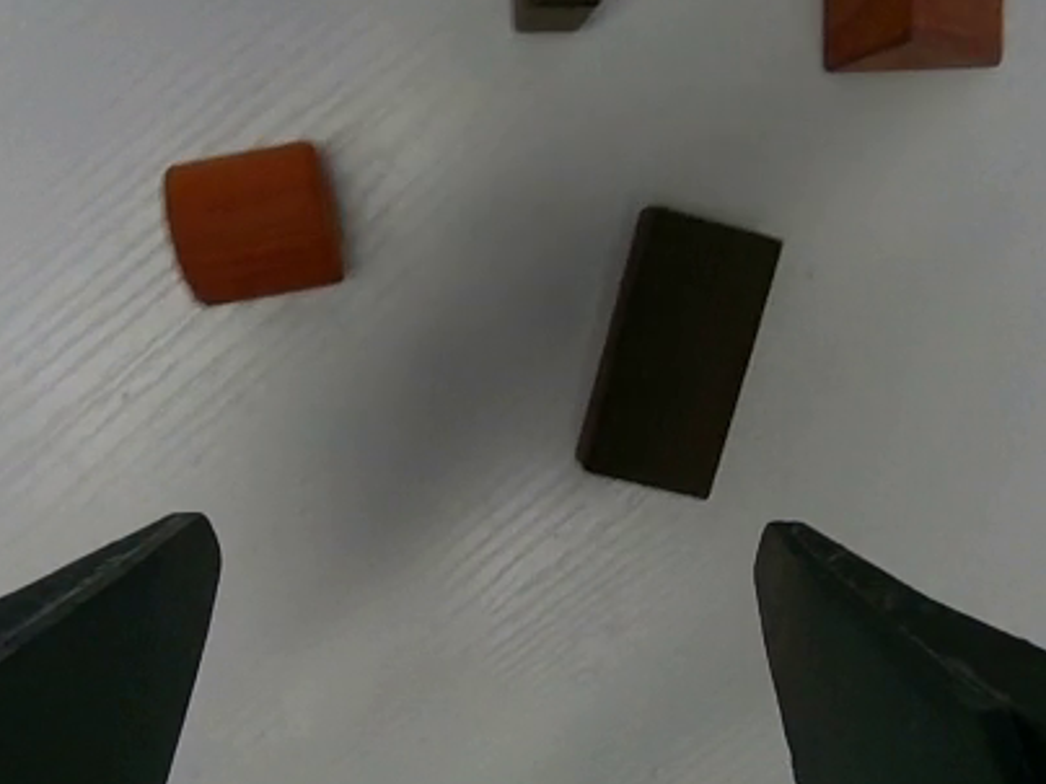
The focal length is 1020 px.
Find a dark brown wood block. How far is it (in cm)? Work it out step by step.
Pixel: (697, 272)
Edge pixels: (641, 483), (713, 223)
Size in the image = √((713 - 641)² + (483 - 223)²) = 270 px
Real size ≈ 5.6 cm
Distance = focal length · real size / size in the image = 1020 · 5.6 / 270 = 21.2 cm
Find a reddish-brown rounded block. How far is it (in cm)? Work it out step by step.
Pixel: (255, 216)
Edge pixels: (173, 240), (336, 209)
Size in the image = √((336 - 173)² + (240 - 209)²) = 166 px
Real size ≈ 3.0 cm
Distance = focal length · real size / size in the image = 1020 · 3.0 / 166 = 18.4 cm
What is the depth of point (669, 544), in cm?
23.7
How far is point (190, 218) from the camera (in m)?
0.187
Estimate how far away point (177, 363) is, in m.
0.218
